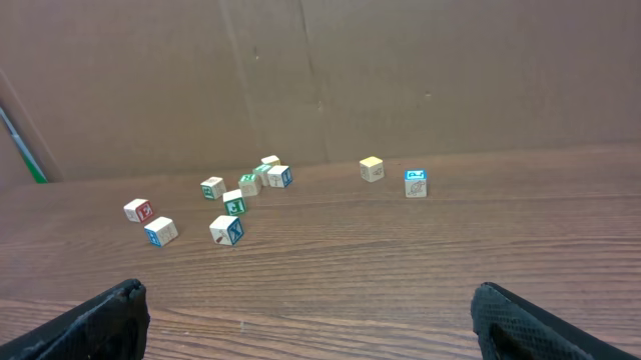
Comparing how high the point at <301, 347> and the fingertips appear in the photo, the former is lower.
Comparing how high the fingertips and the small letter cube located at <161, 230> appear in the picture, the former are lower.
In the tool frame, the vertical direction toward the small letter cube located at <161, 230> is down.
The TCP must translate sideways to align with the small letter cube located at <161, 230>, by 23.1 centimetres to the left.
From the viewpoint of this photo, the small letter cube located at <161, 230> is 47.6 centimetres away.
